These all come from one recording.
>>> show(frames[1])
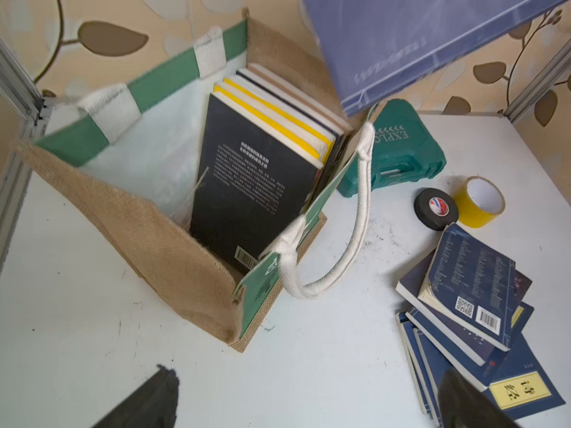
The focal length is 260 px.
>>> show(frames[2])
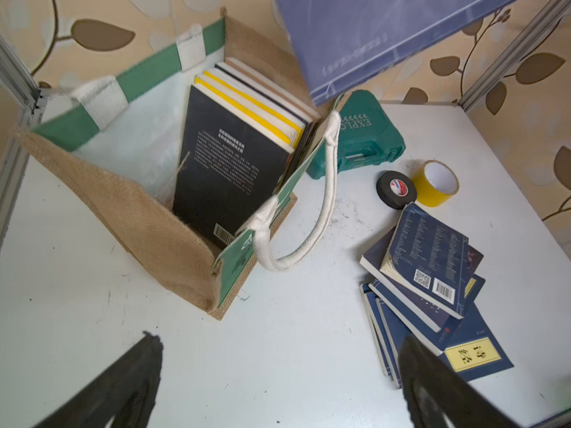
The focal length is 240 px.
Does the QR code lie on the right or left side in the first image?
right
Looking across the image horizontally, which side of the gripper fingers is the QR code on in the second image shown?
right
